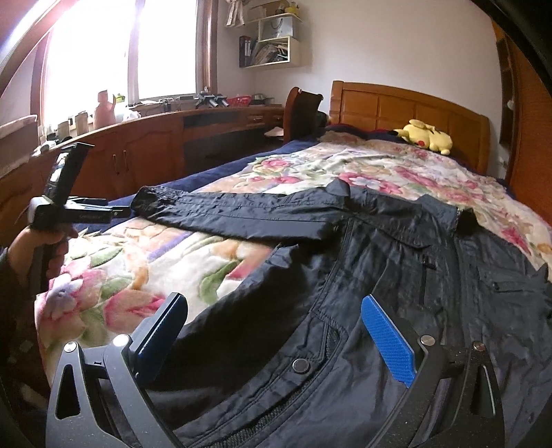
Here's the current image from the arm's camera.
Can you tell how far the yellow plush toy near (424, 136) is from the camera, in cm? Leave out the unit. 109.3
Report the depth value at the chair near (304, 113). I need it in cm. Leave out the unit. 118.9
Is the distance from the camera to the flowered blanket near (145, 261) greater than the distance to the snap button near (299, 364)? yes
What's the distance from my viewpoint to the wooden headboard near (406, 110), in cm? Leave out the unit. 122.1
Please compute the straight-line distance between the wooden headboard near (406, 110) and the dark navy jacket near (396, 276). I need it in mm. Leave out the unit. 1669
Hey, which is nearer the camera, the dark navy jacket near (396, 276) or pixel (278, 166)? dark navy jacket near (396, 276)
